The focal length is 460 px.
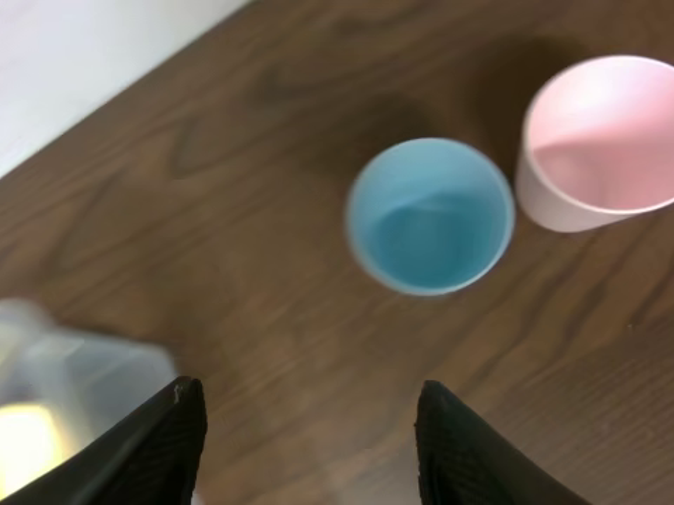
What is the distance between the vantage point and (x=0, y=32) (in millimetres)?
266

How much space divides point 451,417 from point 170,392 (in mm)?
49

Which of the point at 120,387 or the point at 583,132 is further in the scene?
the point at 120,387

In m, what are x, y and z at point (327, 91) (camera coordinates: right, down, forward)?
(-0.007, -0.119, 0.336)

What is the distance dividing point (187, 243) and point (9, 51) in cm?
17.0

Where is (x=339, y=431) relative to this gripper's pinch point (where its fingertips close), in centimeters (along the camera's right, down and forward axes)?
(0.8, 7.9, 19.5)

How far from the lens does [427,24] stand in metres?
0.332

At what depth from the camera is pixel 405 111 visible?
1.056 ft

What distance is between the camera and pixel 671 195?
0.677 ft

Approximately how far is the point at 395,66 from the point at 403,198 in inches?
4.20

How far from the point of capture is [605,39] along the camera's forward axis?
12.04 inches

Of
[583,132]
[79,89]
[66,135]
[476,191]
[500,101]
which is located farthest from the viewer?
[66,135]

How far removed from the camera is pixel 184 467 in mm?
82

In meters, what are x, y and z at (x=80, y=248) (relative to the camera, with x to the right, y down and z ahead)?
(-0.206, -0.003, 0.350)

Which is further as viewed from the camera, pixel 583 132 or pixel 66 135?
pixel 66 135

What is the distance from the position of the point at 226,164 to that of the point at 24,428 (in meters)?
0.214

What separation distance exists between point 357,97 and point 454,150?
123 mm

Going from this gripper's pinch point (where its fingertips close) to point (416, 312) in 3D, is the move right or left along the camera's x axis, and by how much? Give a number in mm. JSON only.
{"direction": "right", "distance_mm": 57}

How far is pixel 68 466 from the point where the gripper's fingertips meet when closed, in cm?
4.8

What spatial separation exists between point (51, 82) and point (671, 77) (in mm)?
382

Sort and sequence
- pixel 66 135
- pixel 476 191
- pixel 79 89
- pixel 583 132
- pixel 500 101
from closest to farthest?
pixel 476 191
pixel 583 132
pixel 500 101
pixel 79 89
pixel 66 135

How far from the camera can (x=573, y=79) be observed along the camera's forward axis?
0.746 ft

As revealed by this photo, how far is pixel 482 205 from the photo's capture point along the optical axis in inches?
9.88

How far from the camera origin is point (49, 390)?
0.189 metres

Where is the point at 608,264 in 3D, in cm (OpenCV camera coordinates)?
(16.0, 0.7, 28.0)

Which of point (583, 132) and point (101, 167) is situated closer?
point (583, 132)

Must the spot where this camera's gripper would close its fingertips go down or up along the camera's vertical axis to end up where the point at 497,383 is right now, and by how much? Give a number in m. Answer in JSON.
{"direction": "down", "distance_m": 0.044}
